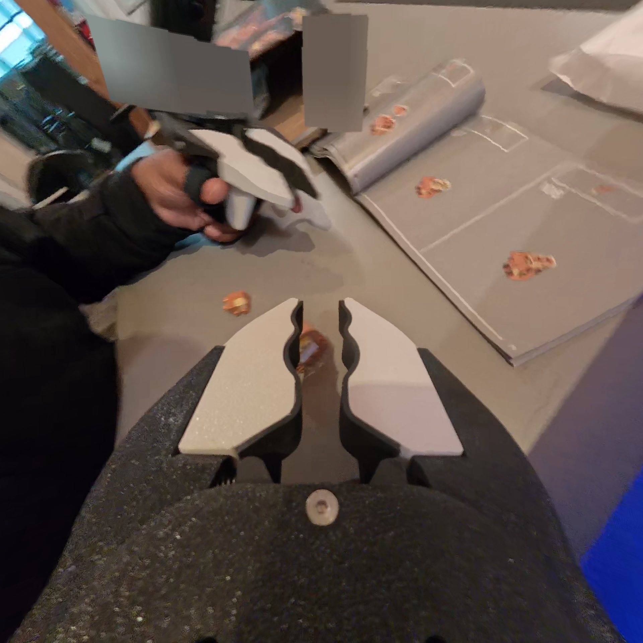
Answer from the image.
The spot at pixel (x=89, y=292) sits 34.5 centimeters from the camera.
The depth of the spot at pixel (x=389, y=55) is 34.9 centimeters.
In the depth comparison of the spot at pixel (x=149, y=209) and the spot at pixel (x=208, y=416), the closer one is the spot at pixel (x=208, y=416).
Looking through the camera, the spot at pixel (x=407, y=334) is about 17.8 centimeters away.
